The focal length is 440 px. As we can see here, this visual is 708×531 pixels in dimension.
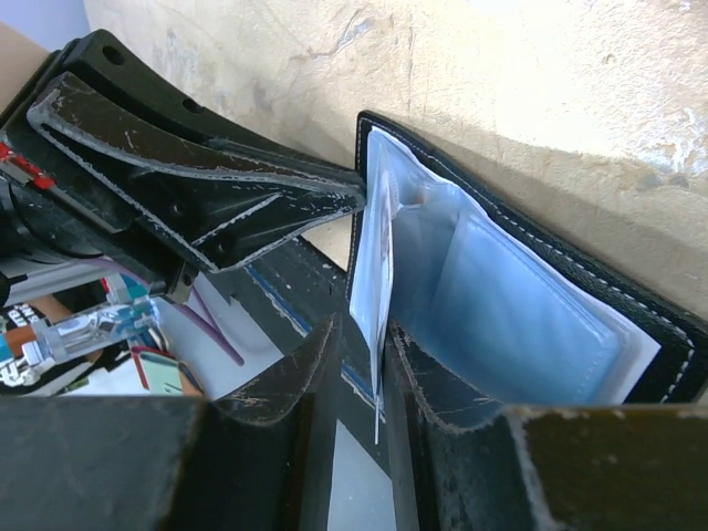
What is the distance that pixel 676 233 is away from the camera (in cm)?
11.2

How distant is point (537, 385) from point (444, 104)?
0.104 meters

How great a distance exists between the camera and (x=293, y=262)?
0.922 ft

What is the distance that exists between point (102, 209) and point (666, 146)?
0.598ft

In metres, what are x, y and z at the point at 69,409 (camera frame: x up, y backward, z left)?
(-0.011, -0.033, 0.023)

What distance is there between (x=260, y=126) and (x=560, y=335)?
20.8 centimetres

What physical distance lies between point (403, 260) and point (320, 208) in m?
0.048

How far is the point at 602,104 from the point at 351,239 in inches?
5.26

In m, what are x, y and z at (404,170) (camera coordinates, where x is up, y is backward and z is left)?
(0.039, -0.169, -0.016)

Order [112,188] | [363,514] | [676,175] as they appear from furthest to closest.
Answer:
[363,514], [112,188], [676,175]

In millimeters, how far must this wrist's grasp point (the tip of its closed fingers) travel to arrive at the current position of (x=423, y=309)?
40

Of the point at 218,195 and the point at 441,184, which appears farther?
the point at 218,195

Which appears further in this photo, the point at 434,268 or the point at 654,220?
the point at 434,268

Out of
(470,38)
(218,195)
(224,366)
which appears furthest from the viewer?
(224,366)

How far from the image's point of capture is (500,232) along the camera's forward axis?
0.144m

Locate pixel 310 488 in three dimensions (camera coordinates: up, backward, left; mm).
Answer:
(-33, -66, 8)

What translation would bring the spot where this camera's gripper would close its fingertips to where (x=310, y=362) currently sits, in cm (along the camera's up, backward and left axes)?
(-0.2, 5.1, 1.0)

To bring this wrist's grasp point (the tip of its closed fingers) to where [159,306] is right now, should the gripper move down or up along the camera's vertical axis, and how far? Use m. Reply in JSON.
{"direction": "down", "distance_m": 0.036}

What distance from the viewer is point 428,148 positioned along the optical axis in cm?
16.4

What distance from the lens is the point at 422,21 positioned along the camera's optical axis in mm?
151

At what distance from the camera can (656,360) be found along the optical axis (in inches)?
4.64

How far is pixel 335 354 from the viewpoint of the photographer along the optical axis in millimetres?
115

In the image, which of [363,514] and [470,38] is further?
[363,514]

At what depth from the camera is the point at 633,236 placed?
12.0cm

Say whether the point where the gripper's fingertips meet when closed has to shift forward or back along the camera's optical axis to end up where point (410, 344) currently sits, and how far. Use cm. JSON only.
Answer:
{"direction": "back", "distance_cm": 3.8}

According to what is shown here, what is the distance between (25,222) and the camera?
0.187m

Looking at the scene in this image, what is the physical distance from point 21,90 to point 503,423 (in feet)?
0.622
